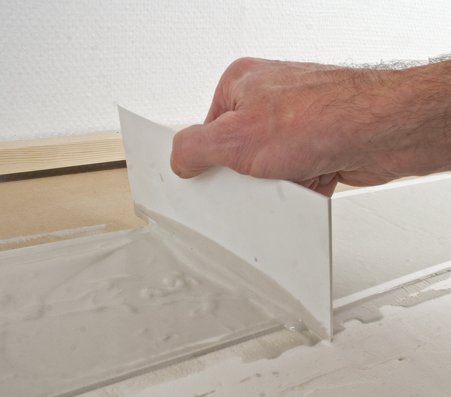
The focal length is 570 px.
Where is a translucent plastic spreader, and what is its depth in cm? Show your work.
Pixel: (237, 215)
Opposite edges: (122, 135), (329, 276)
Apparent size = √((329 − 122)² + (276 − 135)²) = 250 px
Physical size ≈ 17.0 cm
Depth = focal length × physical size / apparent size = 570 × 17.0 / 250 = 38.8 cm
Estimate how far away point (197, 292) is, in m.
0.392
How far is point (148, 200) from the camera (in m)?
0.502
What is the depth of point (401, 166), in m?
0.367
